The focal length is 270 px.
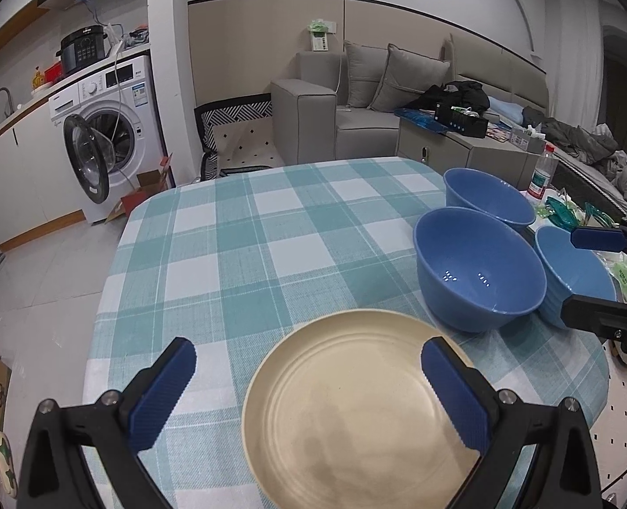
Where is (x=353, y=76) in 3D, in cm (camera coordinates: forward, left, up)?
(141.6, -25.7, 111.9)

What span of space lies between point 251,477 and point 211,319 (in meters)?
0.177

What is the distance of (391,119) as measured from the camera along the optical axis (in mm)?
1336

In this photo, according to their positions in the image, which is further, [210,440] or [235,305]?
[235,305]

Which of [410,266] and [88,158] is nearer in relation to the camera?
[410,266]

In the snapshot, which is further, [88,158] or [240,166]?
[240,166]

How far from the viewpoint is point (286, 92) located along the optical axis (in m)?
1.150

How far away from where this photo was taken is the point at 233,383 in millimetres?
230

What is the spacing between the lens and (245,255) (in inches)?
14.42

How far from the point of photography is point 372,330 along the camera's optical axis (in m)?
0.249

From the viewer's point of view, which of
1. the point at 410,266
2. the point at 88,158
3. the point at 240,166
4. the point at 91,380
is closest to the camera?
the point at 91,380

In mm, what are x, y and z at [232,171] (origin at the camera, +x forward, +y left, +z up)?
(1553, 498, 510)

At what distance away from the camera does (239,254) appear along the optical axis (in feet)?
1.207

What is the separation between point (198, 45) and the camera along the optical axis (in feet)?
4.055

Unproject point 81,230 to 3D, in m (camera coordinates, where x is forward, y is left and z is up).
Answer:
(1.189, 1.414, 0.156)

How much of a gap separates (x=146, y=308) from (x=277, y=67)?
1798 millimetres

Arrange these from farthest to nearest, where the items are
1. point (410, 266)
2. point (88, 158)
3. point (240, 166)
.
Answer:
point (240, 166)
point (88, 158)
point (410, 266)

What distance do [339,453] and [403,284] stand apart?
21.7cm

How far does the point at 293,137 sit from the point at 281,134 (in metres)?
0.325

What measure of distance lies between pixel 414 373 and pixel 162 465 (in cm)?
25.4

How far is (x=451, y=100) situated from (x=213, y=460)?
6.077 feet

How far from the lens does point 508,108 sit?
1516mm

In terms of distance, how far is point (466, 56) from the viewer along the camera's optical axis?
60.36 inches
